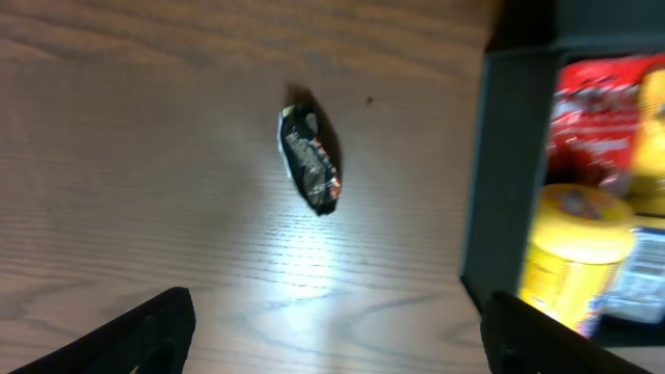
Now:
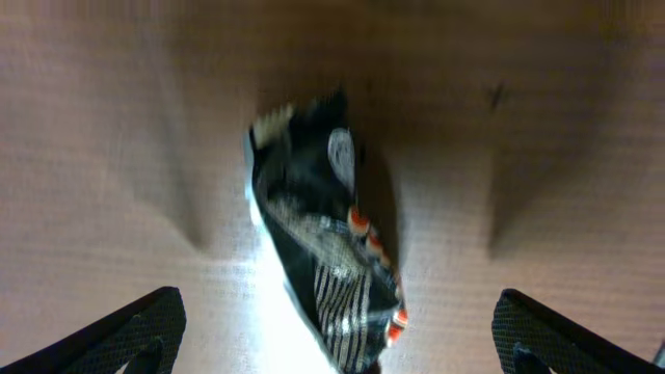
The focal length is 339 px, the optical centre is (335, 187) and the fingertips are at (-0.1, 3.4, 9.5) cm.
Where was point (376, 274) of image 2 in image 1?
[326, 164]
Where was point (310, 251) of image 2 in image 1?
[302, 160]
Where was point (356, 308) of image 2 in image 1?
[319, 182]
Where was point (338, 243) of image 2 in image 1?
[311, 152]
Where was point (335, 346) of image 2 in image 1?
[313, 200]
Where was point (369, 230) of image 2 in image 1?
[322, 144]
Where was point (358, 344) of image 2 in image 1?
[322, 196]
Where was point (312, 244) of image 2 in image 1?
[302, 154]
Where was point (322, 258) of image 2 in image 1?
[306, 162]
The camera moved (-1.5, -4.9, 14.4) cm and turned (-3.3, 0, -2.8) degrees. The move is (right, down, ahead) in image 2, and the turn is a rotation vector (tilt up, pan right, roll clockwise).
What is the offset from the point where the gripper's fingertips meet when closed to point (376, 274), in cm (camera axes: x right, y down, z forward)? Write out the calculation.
Same point in image 1: (326, 164)
Lens distortion: small
Corrected for the turn = (326, 164) rotated by (3.3, 0, 2.8) degrees = (328, 144)
Parallax in y = 144 − 274 = -130 px
Pixels from centre = 144 − 187 = -43 px
Depth = (focal length × move down − pixels from centre × move ahead) ÷ parallax = (339 × (-4.9) − (-43) × 14.4) ÷ (-130) = (-1661.1 − (-619.2)) ÷ (-130) = -1041.9 ÷ (-130) = 8.0 cm
Right of the camera = (x − centre x) × depth ÷ focal length = (376 − 335) × 8.0 ÷ 339 = 1.0 cm
Down from the camera = (y − centre y) × depth ÷ focal length = (274 − 187) × 8.0 ÷ 339 = 2.1 cm
From the fingertips = (right, down, depth) − fingertips = (1.0, 2.1, 8.0) − (-0.1, 3.4, 9.5) = (1.1, -1.3, -1.5) cm
Would the fingertips close on that exact spot? no
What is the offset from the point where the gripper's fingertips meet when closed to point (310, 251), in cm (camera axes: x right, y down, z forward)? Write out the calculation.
Same point in image 1: (302, 160)
Lens distortion: small
Corrected for the turn = (302, 160) rotated by (3.3, 0, 2.8) degrees = (304, 139)
Parallax in y = 139 − 251 = -112 px
Pixels from centre = 139 − 187 = -48 px
Depth = (focal length × move down − pixels from centre × move ahead) ÷ parallax = (339 × (-4.9) − (-48) × 14.4) ÷ (-112) = (-1661.1 − (-691.2)) ÷ (-112) = -969.9 ÷ (-112) = 8.7 cm
Right of the camera = (x − centre x) × depth ÷ focal length = (310 − 335) × 8.7 ÷ 339 = -0.6 cm
Down from the camera = (y − centre y) × depth ÷ focal length = (251 − 187) × 8.7 ÷ 339 = 1.6 cm
From the fingertips = (right, down, depth) − fingertips = (-0.6, 1.6, 8.7) − (-0.1, 3.4, 9.5) = (-0.5, -1.8, -0.8) cm
Would the fingertips close on that exact spot? no
